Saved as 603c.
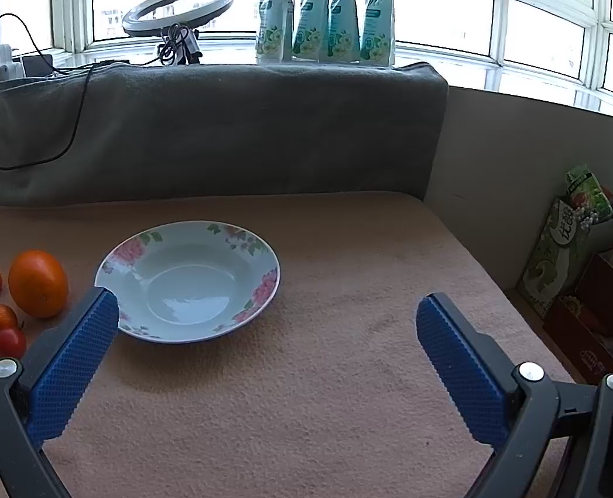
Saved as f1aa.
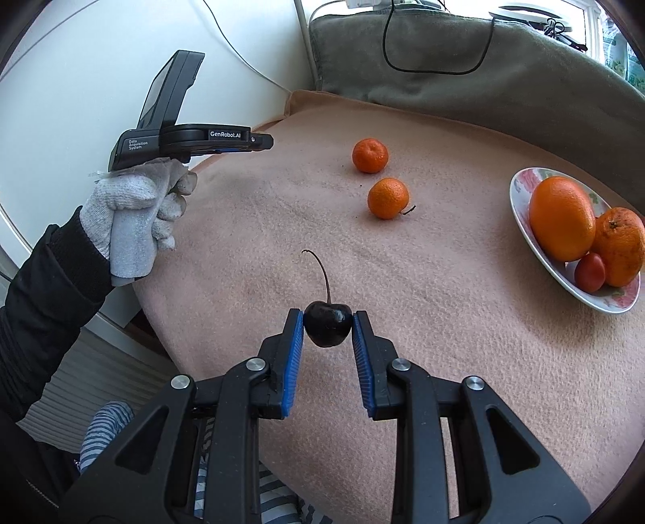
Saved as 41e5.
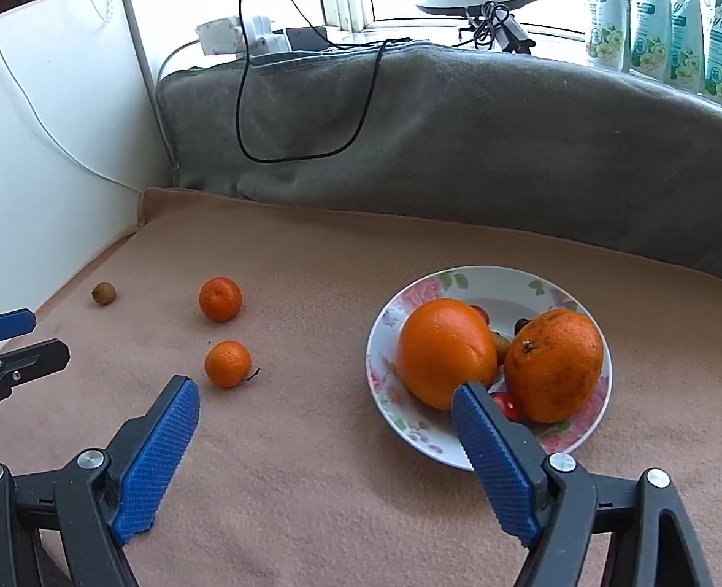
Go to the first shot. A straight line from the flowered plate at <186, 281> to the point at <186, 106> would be 21.1 centimetres long.
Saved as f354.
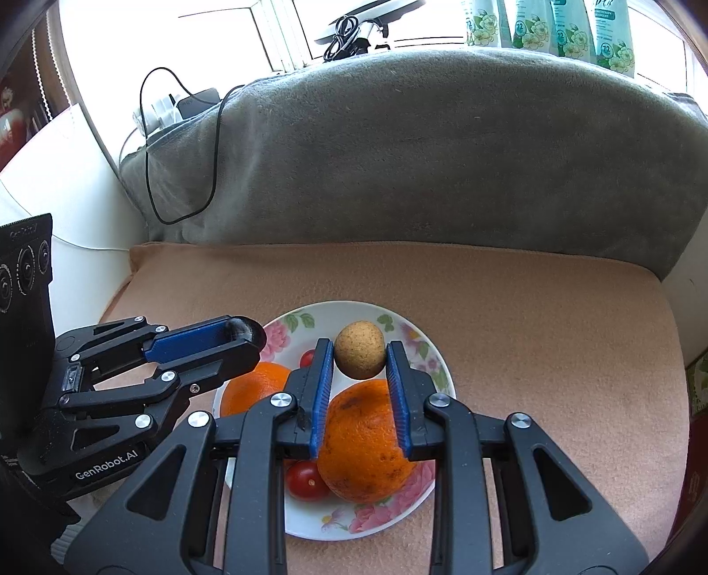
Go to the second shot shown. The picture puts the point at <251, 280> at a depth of 19.6 centimetres.
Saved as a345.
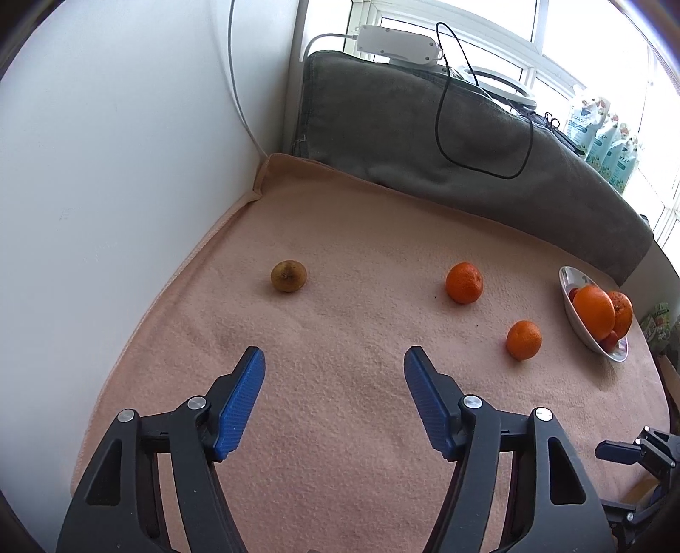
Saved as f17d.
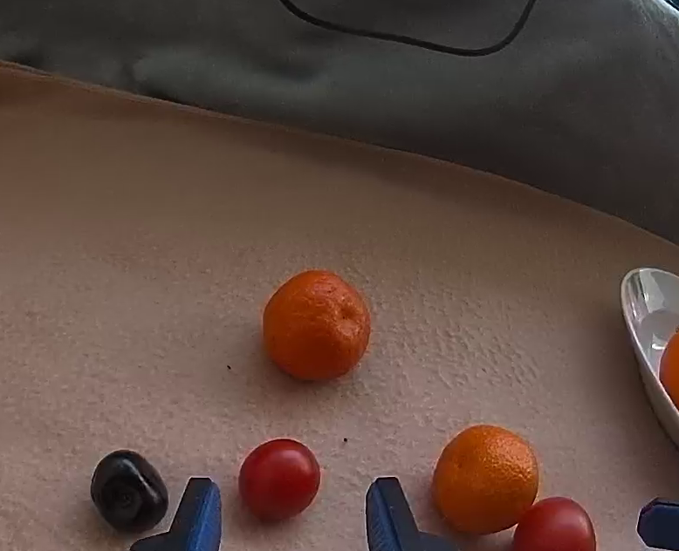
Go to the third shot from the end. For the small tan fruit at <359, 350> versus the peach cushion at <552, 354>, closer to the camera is the small tan fruit.
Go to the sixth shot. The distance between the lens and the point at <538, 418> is 22.3 centimetres.
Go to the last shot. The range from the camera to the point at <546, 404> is 23.2 centimetres.
